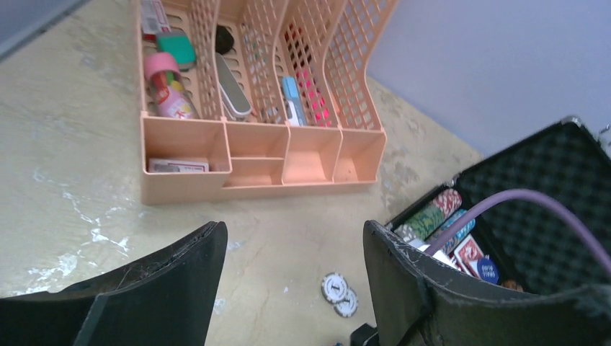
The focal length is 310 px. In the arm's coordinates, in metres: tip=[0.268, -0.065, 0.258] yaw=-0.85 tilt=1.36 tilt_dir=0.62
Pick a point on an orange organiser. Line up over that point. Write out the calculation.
Orange organiser: pixel (306, 40)
Where the gripper would land: (200, 294)
Error right in the image ≈ 0.087 m
Error up in the image ≈ 0.382 m
Image right, in the arm's axes = (cos(yaw), sin(yaw)) = (cos(-0.85), sin(-0.85)) = (0.660, -0.751)
Image up, in the arm's axes = (-sin(yaw), cos(yaw)) = (0.751, 0.660)
Move = error right × image right + error up × image up = 0.087 × (0.660, -0.751) + 0.382 × (0.751, 0.660) = (0.344, 0.187) m
Target = tip + move = (0.268, -0.065) + (0.344, 0.187) = (0.612, 0.122) m
Distance to move = √(0.344² + 0.187²) = 0.392 m
Already lined up (within 0.02 m)? 0.392 ≥ 0.02, so no
